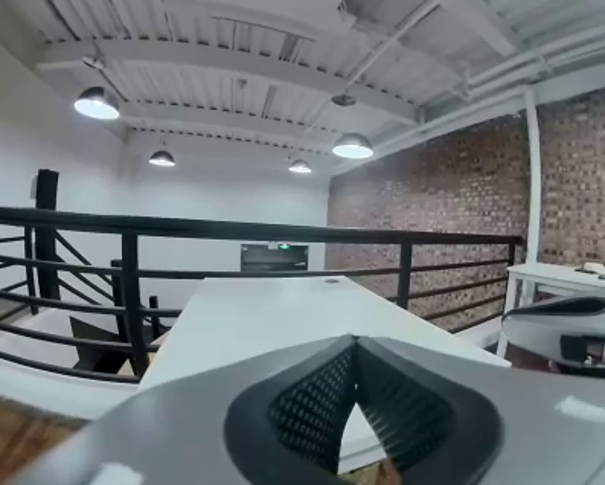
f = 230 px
The spot at (375, 273) has a depth from the camera of 4.2 feet.
The spot at (200, 215) has a depth from the camera of 18.2 feet.
The spot at (276, 278) has a depth from the camera of 3.3 feet.
The spot at (137, 194) has a depth from the camera of 16.7 feet.
